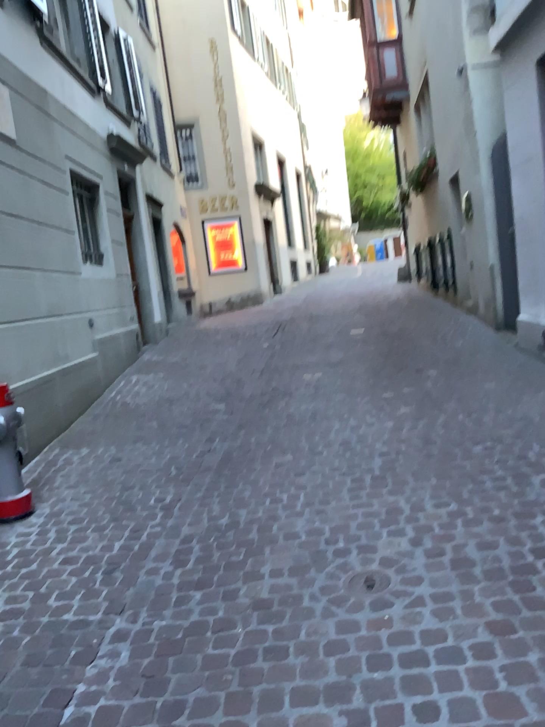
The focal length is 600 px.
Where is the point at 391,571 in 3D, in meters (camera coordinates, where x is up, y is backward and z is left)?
(-0.81, -2.28, -0.45)

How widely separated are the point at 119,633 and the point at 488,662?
50.6 inches

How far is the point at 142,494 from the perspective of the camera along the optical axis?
3455 mm

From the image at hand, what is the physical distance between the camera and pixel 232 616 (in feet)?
7.19

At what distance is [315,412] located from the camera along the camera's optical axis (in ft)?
14.6

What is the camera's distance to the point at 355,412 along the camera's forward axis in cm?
427

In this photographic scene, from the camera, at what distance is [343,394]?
473 cm

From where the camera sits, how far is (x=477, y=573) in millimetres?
2156

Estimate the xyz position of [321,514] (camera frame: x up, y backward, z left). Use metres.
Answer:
(-0.74, -2.84, -0.23)

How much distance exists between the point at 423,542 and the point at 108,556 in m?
1.42

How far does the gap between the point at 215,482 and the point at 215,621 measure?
1305 mm

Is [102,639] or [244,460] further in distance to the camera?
[244,460]

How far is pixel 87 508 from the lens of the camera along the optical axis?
3.34m

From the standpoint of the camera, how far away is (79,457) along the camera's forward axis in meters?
4.17

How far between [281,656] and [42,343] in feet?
12.2

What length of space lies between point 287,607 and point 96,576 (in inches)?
36.8

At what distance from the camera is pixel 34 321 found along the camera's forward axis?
4.84 m

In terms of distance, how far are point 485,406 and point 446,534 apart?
64.9 inches

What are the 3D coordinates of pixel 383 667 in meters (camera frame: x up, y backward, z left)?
(-0.93, -1.81, -0.34)
